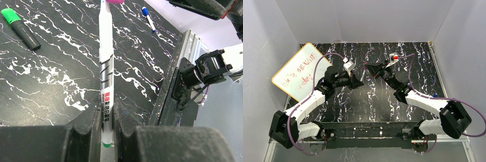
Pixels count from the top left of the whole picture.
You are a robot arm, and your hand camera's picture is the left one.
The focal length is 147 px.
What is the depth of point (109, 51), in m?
0.094
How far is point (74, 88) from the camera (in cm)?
33.8
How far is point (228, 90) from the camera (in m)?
0.629
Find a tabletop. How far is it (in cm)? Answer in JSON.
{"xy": [47, 87], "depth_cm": 31.2}
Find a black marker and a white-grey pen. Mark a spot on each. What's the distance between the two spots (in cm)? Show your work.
Black marker: at (23, 31), depth ≈ 32.0 cm
White-grey pen: at (106, 64), depth ≈ 9.8 cm
Offset in the image plane ≈ 21.4 cm
Depth offset = 32.0 − 9.8 = 22.2 cm
Distance = √(offset in the image plane² + depth offset²) = √(21.4² + 22.2²) = 30.8 cm
